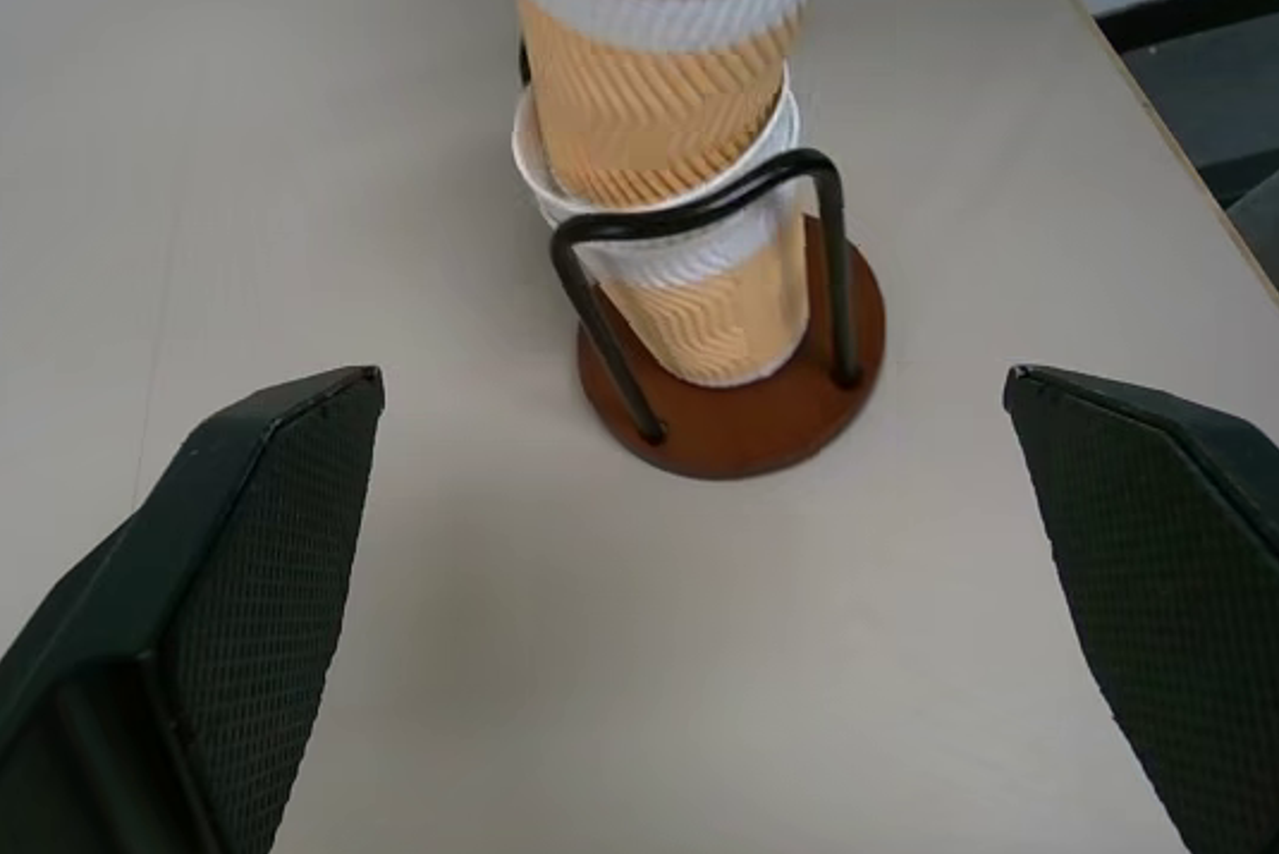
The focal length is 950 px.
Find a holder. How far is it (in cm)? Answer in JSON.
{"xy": [720, 431], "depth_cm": 28.5}
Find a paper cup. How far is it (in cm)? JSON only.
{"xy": [656, 17], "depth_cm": 17.3}
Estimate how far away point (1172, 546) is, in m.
0.073
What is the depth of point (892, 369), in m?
0.296
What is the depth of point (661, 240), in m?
0.215
